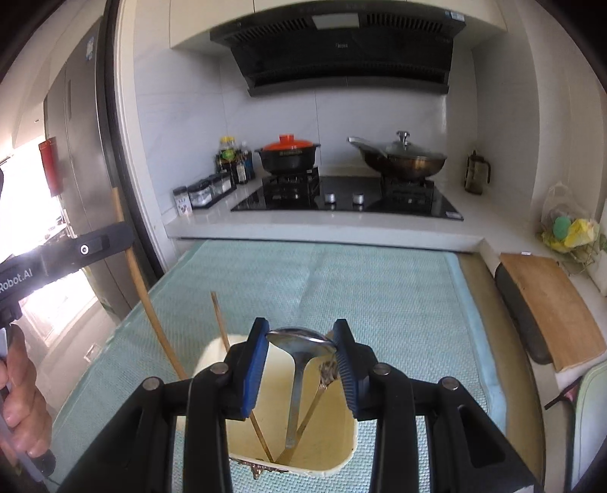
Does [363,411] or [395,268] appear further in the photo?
[395,268]

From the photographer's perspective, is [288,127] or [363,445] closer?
[363,445]

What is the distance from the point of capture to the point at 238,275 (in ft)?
1.793

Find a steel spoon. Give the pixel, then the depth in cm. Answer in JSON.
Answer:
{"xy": [300, 339], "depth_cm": 11.0}

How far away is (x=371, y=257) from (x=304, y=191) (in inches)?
14.94

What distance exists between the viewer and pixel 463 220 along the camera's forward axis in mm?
563

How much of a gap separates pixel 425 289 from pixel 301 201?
0.477 metres

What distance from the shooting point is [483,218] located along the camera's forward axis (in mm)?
570

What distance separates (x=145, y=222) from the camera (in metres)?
0.673

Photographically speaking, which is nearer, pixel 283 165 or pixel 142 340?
pixel 142 340

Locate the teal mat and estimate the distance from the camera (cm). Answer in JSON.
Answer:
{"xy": [398, 288], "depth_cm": 45.4}

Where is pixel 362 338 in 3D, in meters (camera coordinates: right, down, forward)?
(0.104, 0.127, 0.367)

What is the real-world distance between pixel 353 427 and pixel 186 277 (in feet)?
1.780

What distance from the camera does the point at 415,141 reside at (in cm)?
86.5

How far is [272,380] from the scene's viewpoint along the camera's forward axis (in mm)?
251

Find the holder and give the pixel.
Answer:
[326,448]

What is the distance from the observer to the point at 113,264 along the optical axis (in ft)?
3.057

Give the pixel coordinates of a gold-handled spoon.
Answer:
(323,383)

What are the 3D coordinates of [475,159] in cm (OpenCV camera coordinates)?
(74.5, -43.8, 71.0)

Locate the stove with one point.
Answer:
(349, 193)

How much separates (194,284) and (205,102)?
2.851 ft

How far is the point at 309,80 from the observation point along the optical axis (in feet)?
2.476
